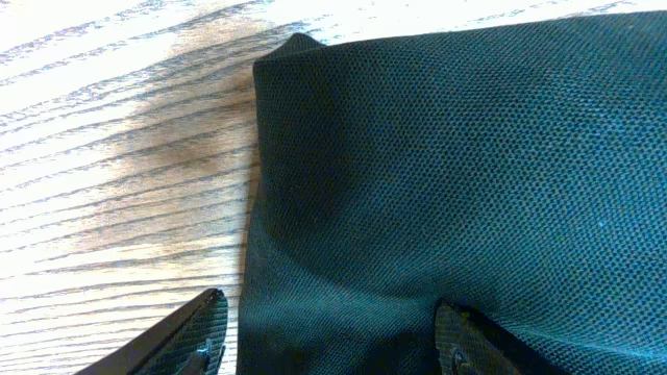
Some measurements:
My fingers need to get to the black fabric seen at [464, 146]. Left or right, up or down, forward or back, by how much each in centimeters? right by 3 centimetres, up by 5 centimetres and back by 0 centimetres
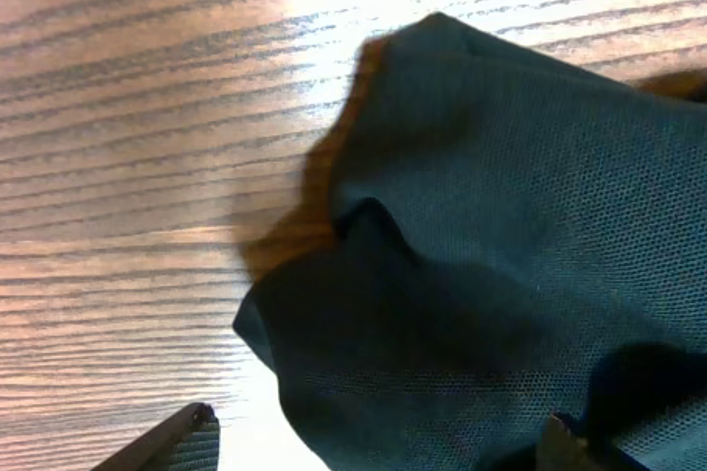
My fingers need to get to the black garment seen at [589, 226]. Left or right, up or down, forward or back, by how much each in centimeters? right by 5 centimetres, up by 3 centimetres and forward by 4 centimetres
